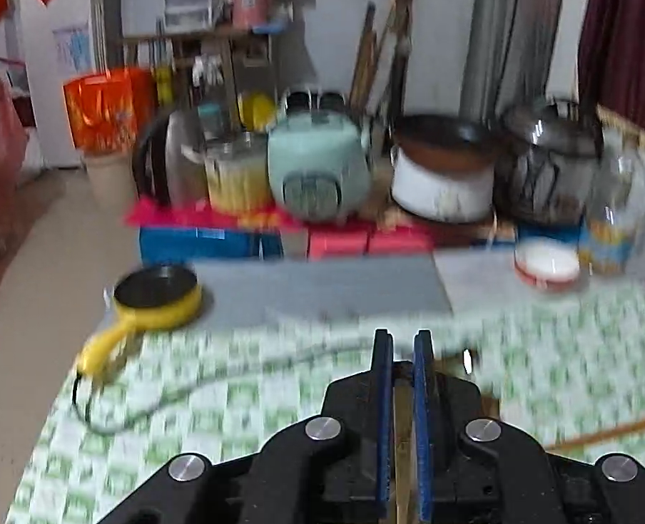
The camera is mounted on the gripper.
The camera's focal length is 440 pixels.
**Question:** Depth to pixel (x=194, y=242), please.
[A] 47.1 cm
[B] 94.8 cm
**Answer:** B

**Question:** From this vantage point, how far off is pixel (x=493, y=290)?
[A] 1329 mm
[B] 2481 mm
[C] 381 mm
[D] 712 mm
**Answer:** D

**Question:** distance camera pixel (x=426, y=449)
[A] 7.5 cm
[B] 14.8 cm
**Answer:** A

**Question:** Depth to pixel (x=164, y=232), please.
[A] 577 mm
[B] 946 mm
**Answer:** B

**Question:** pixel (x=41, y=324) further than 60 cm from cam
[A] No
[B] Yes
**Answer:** B

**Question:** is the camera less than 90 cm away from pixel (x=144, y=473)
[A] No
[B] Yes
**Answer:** B

